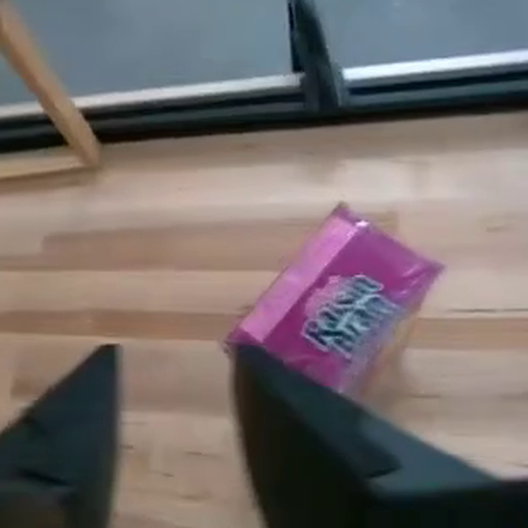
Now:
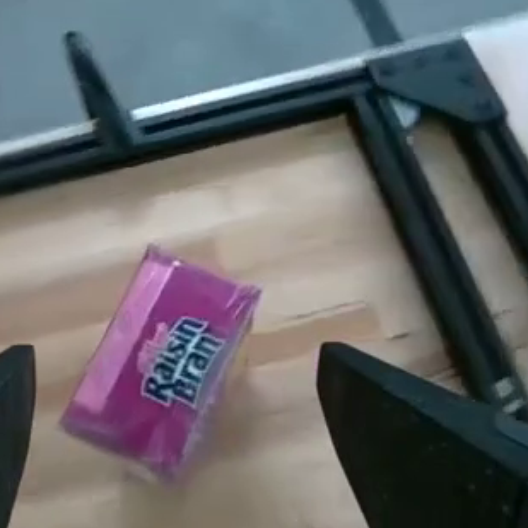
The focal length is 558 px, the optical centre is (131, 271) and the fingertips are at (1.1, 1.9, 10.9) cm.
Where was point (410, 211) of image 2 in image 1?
out of view
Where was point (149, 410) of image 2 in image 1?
[306, 351]
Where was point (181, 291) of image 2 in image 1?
[362, 251]
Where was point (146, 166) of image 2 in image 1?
[345, 128]
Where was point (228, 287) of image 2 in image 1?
[411, 257]
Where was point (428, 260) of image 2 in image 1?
out of view
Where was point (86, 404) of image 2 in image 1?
[250, 332]
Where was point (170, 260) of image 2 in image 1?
[356, 220]
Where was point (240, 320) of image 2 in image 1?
[414, 291]
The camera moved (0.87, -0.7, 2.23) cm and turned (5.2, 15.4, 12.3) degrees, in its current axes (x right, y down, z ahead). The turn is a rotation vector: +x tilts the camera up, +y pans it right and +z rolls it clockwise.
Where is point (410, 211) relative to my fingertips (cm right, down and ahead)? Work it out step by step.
Match in image 1: out of view, so can't triangulate
Depth ≈ 30.5 cm
Right of the camera ≈ 15.4 cm
Down from the camera ≈ -3.3 cm
Offset = (right, down, depth) - fingertips = (15.4, -3.3, 30.5) - (1.1, 1.9, 10.9) = (14.3, -5.2, 19.6) cm
Would closing now pinch that exact spot? no
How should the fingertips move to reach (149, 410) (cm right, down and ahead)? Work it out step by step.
Match in image 1: (306, 351)
Lens distortion: small
With the camera's turn undone = (306, 351) rotated by (-5.2, -15.4, -12.3) degrees = (171, 376)
Shift in y = 376 - 410 = -34 px
Pixels from centre = 376 - 271 = 105 px
Depth = (focal length × move down - pixels from centre × move ahead) / shift = (558 × (-0.7) - 105 × 2.23) / (-34) = (-390.6 - 234.15) / (-34) = -624.75 / (-34) = 18.4 cm
Right of the camera = (x - centre x) × depth / focal length = (149 - 131) × 18.4 / 558 = 0.6 cm
Down from the camera = (y - centre y) × depth / focal length = (410 - 271) × 18.4 / 558 = 4.6 cm
Offset = (right, down, depth) - fingertips = (0.6, 4.6, 18.4) - (1.1, 1.9, 10.9) = (-0.5, 2.7, 7.5) cm
Would closing now pinch that exact spot? no
